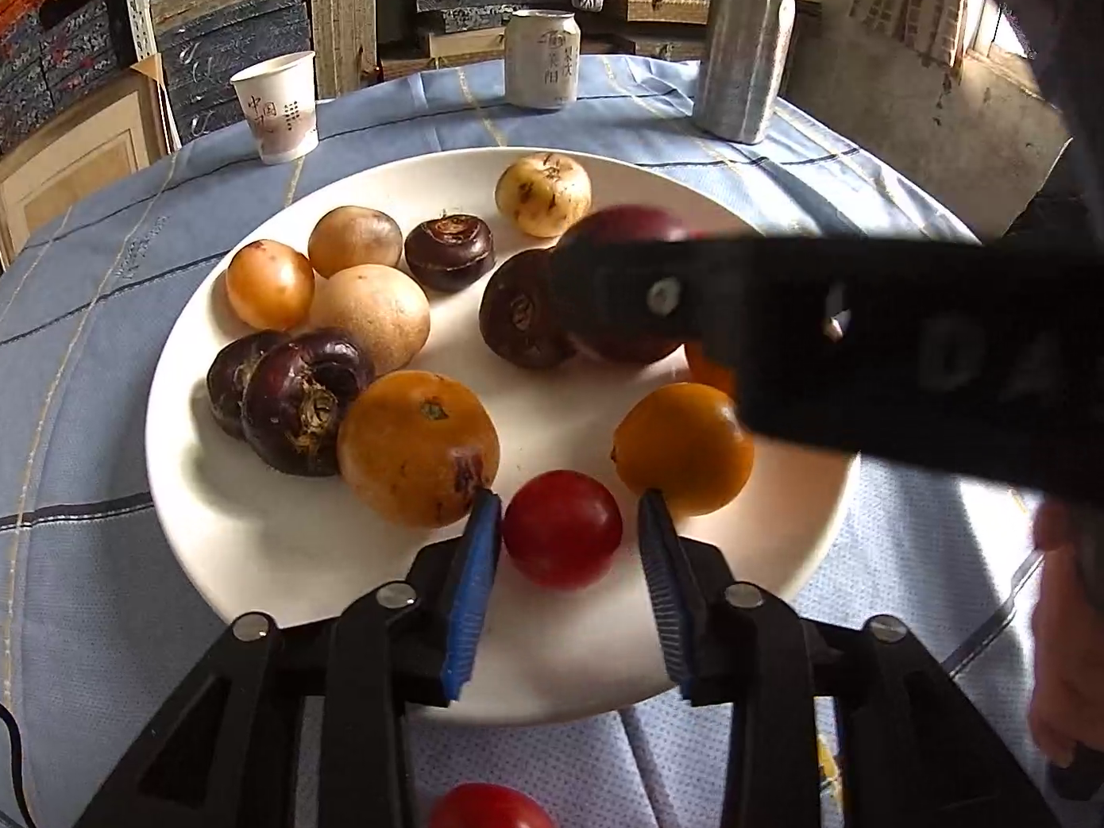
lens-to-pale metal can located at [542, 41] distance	326 mm.
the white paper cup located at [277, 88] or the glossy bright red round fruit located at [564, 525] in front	The glossy bright red round fruit.
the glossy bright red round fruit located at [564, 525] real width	27 mm.
